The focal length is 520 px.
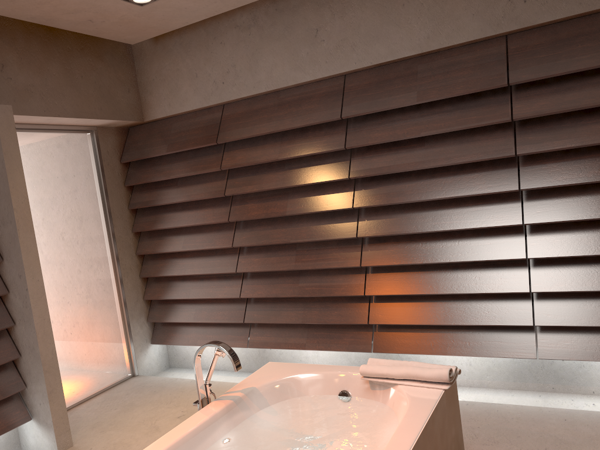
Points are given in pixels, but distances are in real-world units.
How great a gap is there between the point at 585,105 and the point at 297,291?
80.4 inches

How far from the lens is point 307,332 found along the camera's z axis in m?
3.65

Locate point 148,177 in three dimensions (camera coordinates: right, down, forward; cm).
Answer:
(-119, -37, 410)

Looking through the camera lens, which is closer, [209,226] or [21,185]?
[21,185]

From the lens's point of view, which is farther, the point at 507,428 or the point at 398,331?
the point at 398,331

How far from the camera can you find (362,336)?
344 cm

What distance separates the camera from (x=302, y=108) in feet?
11.3

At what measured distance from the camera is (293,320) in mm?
3630

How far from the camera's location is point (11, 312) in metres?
3.01

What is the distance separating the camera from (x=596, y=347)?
9.10 ft

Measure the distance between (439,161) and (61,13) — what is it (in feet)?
7.68

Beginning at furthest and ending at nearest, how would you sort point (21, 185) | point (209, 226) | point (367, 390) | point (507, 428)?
1. point (209, 226)
2. point (21, 185)
3. point (507, 428)
4. point (367, 390)

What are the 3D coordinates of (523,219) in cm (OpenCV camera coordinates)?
(126, -3, 293)

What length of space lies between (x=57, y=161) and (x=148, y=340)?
1.61 m

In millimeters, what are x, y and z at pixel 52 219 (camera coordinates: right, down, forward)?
(-1746, -39, 3664)

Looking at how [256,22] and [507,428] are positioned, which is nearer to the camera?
[507,428]

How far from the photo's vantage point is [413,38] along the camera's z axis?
3050 mm

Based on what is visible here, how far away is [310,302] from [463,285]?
107 cm

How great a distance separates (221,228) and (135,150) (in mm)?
992

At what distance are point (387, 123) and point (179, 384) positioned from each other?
2.40m

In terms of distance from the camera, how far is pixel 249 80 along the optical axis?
3616mm

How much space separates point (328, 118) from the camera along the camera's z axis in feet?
10.8

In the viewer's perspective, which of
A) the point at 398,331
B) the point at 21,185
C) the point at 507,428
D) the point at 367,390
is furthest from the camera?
the point at 398,331
